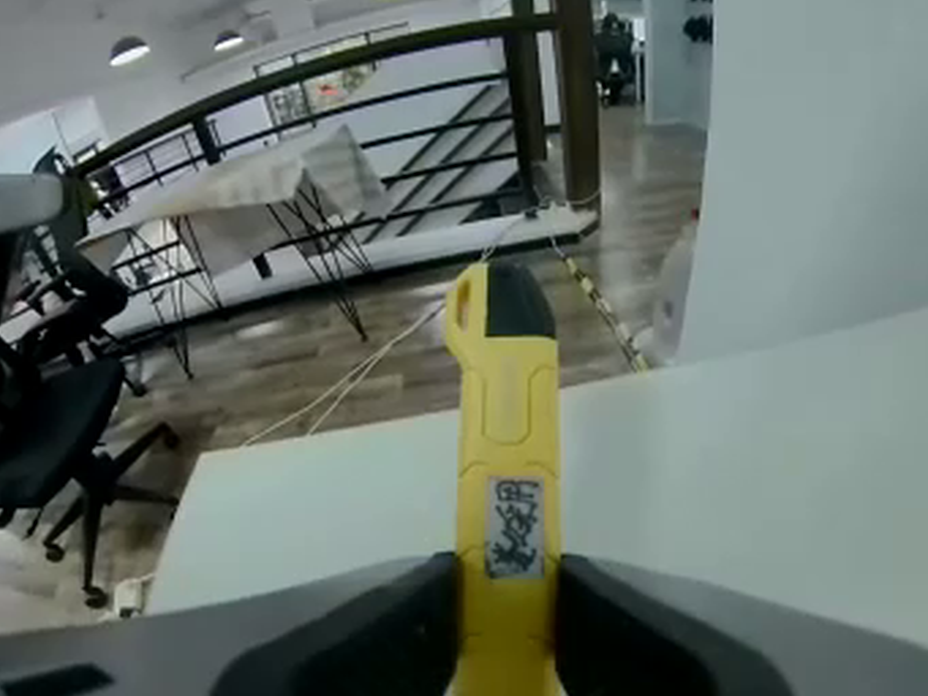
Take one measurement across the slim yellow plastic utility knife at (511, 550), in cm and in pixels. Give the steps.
Actual size ≈ 2.1 cm
Edge pixels: (459, 552), (560, 550)
Apparent size = √((560 - 459)² + (552 - 550)²) = 101 px
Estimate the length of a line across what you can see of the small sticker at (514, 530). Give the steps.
Actual size ≈ 2.0 cm
Edge pixels: (514, 479), (514, 577)
Apparent size = 577 - 479 = 98 px
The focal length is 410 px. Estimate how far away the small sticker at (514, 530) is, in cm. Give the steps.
Distance from the camera = focal length · actual size / apparent size = 410 · 2.0 / 98 = 8.4 cm
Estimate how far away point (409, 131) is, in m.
1.803
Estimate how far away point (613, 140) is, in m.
3.595
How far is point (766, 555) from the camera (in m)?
0.127
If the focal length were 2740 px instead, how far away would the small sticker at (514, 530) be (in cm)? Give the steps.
Distance from the camera = focal length · actual size / apparent size = 2740 · 2.0 / 98 = 55.9 cm
